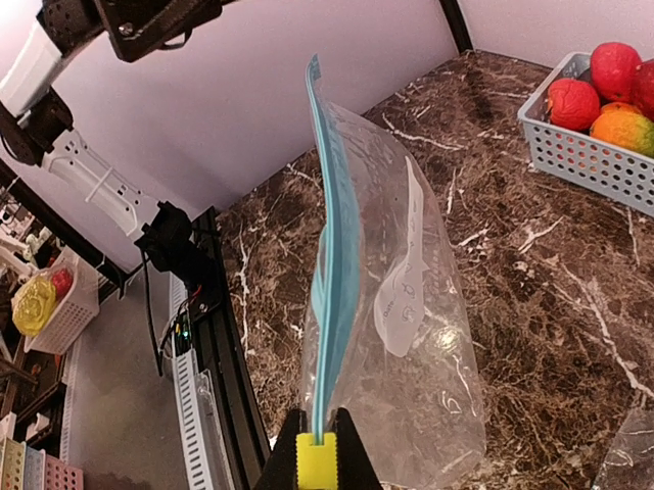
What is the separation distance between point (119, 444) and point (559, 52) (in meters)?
1.017

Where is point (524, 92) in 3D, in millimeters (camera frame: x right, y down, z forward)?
(358, -265, 492)

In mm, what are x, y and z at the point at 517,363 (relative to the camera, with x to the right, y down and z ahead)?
(180, 106, 268)

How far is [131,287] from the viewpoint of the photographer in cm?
72.4

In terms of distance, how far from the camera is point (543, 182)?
371 millimetres

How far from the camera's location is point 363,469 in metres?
0.063

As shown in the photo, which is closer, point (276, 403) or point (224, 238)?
point (276, 403)

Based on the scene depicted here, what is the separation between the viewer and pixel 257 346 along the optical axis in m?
0.436

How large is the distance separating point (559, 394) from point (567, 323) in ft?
0.227

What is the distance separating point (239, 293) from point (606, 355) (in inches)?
18.78

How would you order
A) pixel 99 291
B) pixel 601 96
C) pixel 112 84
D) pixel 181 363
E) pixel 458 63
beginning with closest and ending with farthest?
pixel 601 96 < pixel 181 363 < pixel 112 84 < pixel 458 63 < pixel 99 291

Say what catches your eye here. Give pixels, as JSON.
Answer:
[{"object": "clear bag", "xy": [409, 388]}, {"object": "zipper", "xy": [328, 255]}]

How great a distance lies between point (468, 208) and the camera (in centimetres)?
40.8

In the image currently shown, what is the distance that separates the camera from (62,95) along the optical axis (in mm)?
495

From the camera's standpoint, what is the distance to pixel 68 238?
648mm

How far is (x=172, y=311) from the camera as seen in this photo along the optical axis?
0.575 meters

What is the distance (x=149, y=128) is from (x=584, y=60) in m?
0.753

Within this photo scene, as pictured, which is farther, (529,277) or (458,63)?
(458,63)
